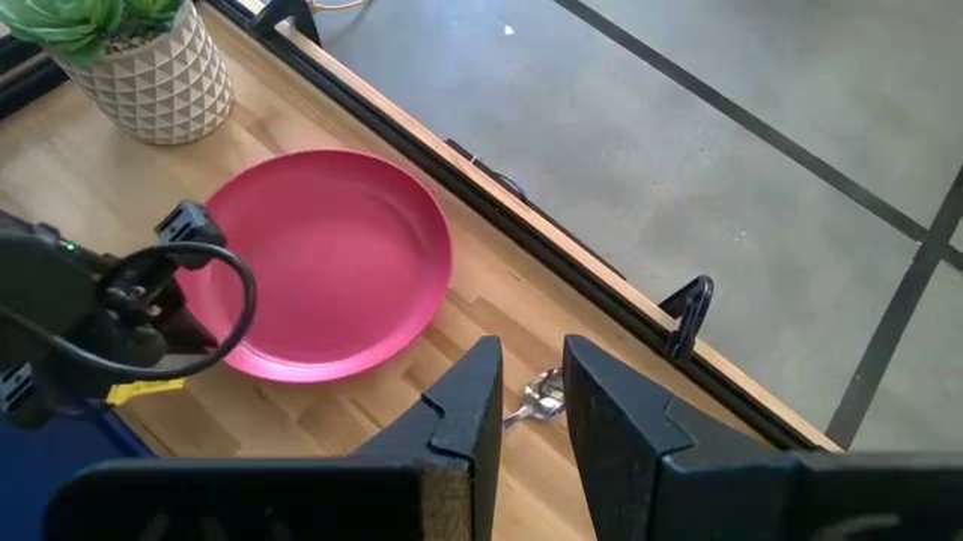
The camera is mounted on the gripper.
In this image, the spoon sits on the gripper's right.
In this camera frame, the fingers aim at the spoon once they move down.
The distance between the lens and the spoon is forty-six centimetres.
